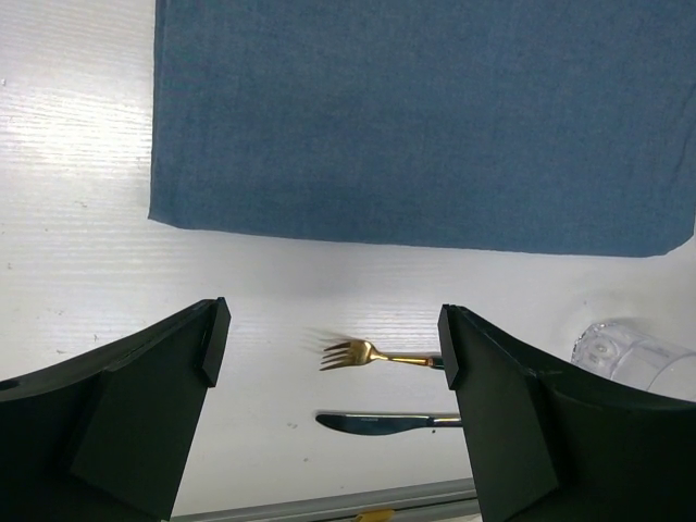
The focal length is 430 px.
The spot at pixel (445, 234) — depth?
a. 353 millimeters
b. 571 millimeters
a.
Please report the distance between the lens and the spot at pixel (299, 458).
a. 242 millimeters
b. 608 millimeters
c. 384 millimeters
c.
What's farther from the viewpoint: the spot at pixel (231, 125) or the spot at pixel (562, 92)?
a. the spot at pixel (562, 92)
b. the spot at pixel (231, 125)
a.
